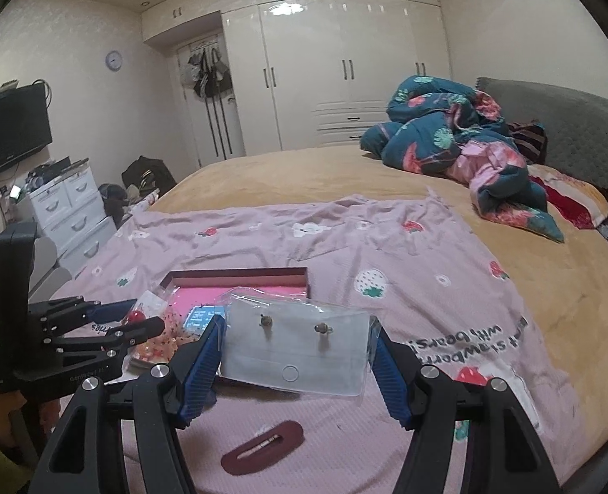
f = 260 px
The camera is separated from the bed at column 297, row 174 by one hundred seventeen centimetres.
The camera is separated from the oval maroon hair clip at column 261, row 446 by twenty-two centimetres.
The camera is separated from the lilac blanket at column 421, row 249 by fifty-two centimetres.
The camera is separated from the point at column 369, row 93 by two hundred twenty-four centimetres.
The camera is separated from the point at column 424, row 351 by thirty-two centimetres.
The camera is separated from the point at column 255, row 346 by eleven centimetres.
From where the picture was taken, the point at column 501, row 221 is about sixty-one centimetres away.
The depth of the point at column 86, row 148 exceeds that of the point at column 349, row 359 by one hundred thirty-five centimetres.
